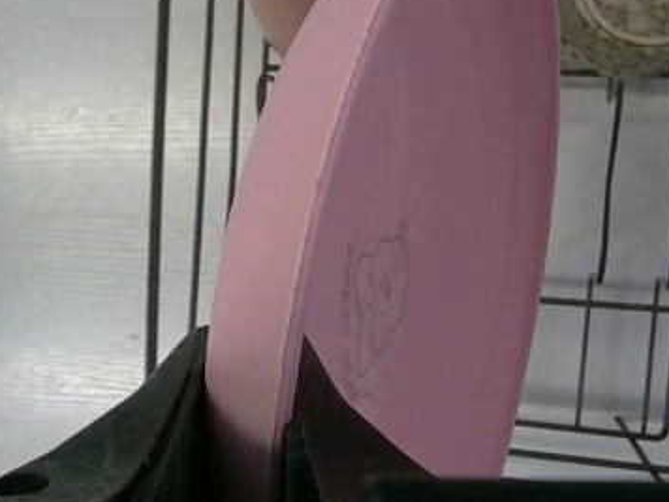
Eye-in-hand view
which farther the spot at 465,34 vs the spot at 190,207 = spot at 190,207
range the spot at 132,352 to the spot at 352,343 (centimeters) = 27
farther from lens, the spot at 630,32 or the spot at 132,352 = spot at 132,352
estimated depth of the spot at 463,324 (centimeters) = 24
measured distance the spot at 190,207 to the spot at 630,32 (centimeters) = 23
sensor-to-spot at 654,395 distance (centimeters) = 39
